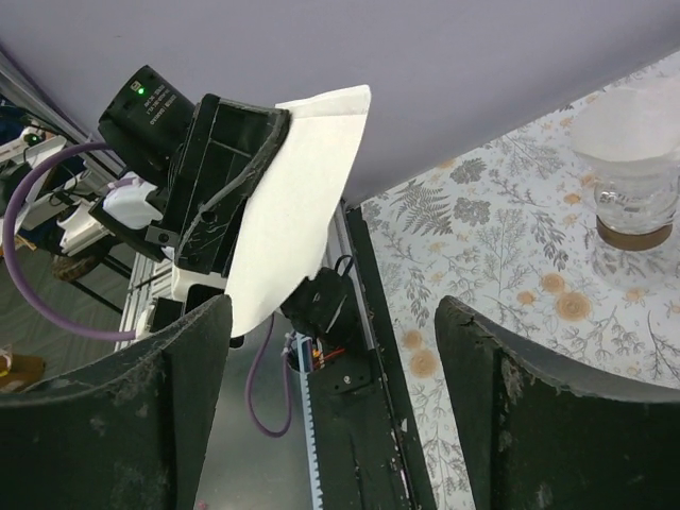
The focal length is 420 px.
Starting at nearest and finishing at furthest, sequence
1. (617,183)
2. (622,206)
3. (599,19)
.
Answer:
(617,183)
(622,206)
(599,19)

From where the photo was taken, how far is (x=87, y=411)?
63mm

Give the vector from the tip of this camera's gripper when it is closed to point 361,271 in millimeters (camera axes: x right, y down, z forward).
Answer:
(42, 8, 565)

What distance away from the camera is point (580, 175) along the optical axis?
615mm

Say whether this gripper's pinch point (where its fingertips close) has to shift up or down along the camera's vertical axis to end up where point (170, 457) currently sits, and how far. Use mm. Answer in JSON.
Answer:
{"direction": "down", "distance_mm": 28}

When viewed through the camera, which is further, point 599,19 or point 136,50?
point 599,19

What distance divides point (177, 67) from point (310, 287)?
0.398m

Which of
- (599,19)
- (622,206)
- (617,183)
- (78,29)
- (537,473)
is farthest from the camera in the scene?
(599,19)

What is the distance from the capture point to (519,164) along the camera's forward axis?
0.681m

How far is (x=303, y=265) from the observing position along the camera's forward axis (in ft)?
0.562

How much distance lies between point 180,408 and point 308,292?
447 mm

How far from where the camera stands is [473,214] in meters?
0.669

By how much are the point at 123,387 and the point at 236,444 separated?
2.069 feet

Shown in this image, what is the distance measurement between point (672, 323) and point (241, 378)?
1.973 ft

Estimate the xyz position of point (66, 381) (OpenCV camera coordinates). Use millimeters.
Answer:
(-51, 23, 77)

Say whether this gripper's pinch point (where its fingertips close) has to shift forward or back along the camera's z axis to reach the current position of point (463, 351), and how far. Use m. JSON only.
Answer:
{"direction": "back", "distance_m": 0.033}

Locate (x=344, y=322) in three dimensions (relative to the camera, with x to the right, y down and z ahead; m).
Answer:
(0.010, 0.098, 0.621)

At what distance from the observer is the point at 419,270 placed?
25.90 inches

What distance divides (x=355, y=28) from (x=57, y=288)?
330.3cm

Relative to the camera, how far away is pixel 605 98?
0.376 m

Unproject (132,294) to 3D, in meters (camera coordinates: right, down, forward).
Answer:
(-0.508, 0.095, 1.021)

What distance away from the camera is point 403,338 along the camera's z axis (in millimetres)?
605

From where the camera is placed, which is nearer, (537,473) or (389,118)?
(537,473)

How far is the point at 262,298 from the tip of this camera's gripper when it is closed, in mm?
44

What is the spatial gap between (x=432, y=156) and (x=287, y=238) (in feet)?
2.244

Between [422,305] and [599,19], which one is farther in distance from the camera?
[599,19]

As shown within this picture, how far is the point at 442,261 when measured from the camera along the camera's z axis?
0.646 meters
